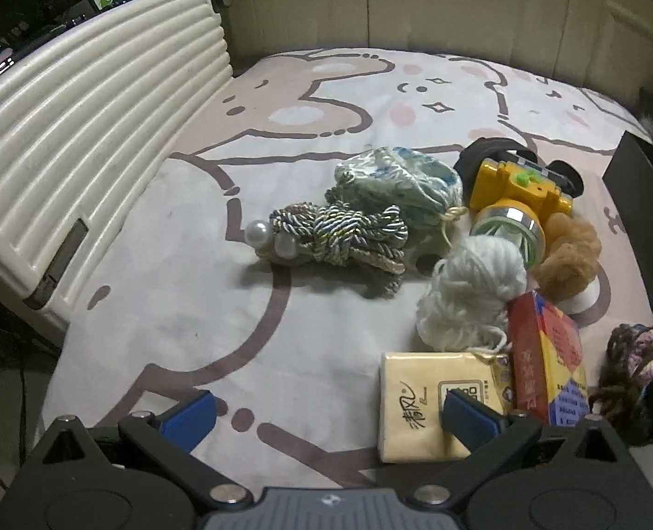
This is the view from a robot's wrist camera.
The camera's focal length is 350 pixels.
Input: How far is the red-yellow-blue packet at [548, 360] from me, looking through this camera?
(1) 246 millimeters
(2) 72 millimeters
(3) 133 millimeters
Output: (3)
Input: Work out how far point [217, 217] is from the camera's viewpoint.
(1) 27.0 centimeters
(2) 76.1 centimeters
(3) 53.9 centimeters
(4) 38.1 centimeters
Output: (1)
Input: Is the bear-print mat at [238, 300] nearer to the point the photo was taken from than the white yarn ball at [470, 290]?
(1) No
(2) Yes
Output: (1)
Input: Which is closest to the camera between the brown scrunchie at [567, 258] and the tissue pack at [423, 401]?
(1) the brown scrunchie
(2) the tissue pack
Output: (2)
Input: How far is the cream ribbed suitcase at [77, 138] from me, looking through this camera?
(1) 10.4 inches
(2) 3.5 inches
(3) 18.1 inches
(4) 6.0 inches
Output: (1)
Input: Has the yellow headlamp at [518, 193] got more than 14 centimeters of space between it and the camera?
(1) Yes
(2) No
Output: (1)
